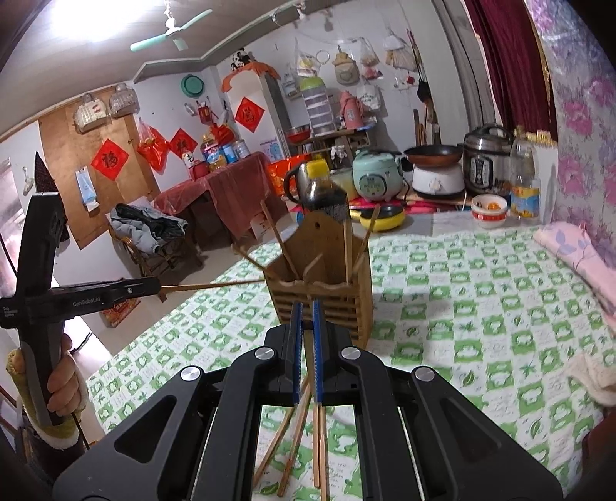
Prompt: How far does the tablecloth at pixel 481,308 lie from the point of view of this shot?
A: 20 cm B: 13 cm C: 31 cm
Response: C

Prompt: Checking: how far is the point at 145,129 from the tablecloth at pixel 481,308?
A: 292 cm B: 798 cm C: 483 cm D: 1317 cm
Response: A

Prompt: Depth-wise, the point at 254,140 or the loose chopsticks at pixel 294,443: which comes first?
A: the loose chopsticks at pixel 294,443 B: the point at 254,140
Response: A

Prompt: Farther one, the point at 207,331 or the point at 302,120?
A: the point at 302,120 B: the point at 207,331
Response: A

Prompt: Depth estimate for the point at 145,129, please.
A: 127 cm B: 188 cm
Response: B

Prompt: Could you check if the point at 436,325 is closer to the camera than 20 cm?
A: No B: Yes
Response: A

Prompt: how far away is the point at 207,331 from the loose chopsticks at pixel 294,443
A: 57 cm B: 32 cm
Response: B

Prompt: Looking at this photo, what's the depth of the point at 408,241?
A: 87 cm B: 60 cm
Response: B

